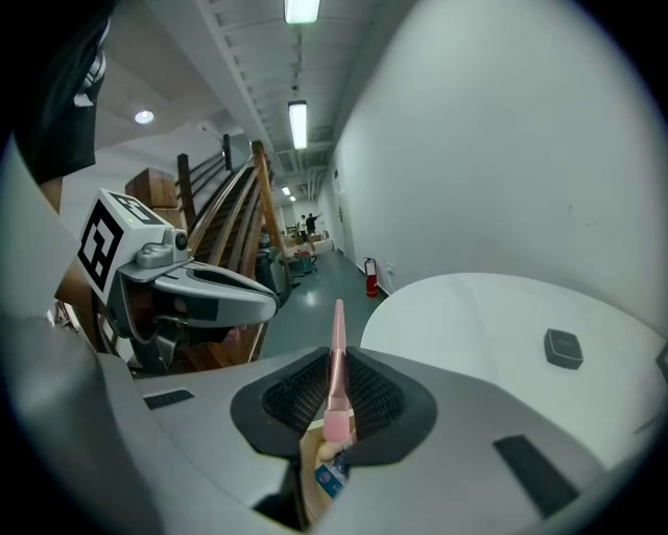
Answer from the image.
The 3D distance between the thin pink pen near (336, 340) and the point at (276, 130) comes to 3.14 m.
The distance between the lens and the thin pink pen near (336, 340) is 0.12 m.
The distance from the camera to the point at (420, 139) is 0.69 m.
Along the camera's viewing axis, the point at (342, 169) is 2.38 m out.
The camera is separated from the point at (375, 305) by 1.72 m.
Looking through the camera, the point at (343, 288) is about 2.25 m away.
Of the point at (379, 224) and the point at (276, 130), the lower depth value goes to the point at (379, 224).
